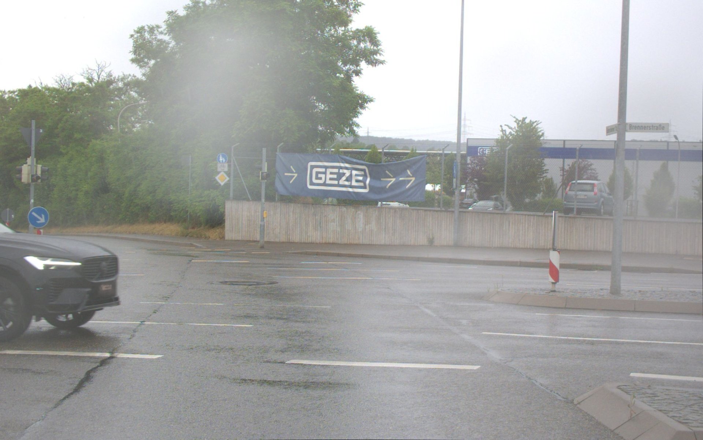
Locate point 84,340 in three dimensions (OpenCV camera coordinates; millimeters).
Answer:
(-2905, 1355, 13760)

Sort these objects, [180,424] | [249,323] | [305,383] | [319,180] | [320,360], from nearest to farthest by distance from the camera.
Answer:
[180,424] < [305,383] < [320,360] < [249,323] < [319,180]

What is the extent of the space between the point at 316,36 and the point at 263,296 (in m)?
28.7

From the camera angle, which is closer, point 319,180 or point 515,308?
point 515,308

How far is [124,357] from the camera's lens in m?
12.3

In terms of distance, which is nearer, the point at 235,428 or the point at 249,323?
the point at 235,428

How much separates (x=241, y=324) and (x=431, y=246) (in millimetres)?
24895

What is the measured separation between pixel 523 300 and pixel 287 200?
2648cm

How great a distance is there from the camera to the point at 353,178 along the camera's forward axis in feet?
141

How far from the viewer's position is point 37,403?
937 centimetres

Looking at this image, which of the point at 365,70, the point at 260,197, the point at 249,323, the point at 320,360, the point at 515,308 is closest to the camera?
the point at 320,360

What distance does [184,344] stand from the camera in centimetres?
1340

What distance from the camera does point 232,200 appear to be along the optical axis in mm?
49158

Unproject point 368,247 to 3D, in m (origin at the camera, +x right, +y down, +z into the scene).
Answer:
(0.60, 0.99, 39.37)

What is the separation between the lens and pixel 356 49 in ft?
164

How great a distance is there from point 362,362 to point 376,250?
24.6 metres

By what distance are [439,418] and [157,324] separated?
7432 millimetres

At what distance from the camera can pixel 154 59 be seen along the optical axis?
67460 mm

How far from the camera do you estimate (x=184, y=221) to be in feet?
204

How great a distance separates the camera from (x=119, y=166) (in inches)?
3127

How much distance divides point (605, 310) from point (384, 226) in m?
23.7

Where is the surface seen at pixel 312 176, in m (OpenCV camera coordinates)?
(-1.31, -1.38, 44.50)

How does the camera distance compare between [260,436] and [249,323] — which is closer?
[260,436]
